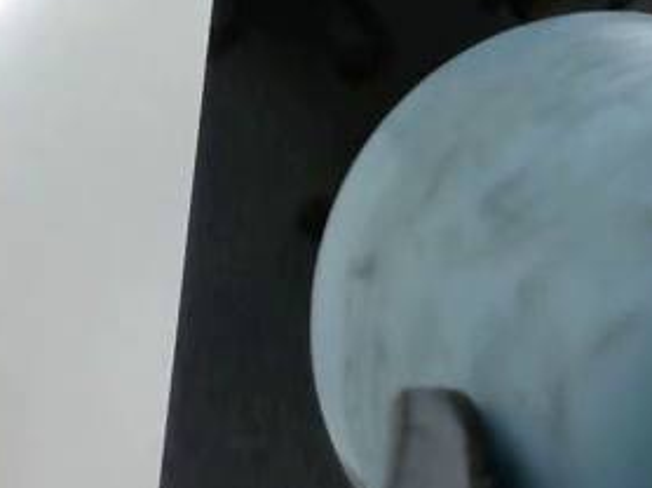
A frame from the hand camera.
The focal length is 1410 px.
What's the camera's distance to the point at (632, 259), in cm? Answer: 10.6 cm
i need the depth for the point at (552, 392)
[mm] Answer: 106 mm
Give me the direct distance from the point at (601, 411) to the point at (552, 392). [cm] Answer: 0.6 cm
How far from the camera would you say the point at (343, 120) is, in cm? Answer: 219.3 cm
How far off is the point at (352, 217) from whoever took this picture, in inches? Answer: 6.2 in
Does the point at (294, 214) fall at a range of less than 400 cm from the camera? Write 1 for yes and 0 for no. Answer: 1
